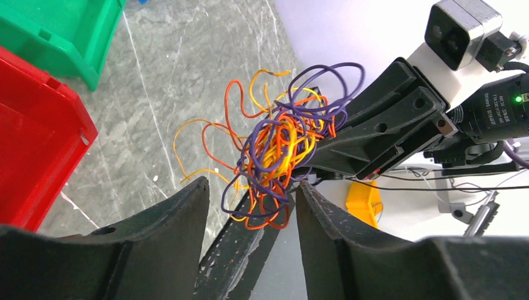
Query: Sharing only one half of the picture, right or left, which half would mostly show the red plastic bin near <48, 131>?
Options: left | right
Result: left
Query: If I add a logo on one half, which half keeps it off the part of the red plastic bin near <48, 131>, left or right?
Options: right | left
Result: right
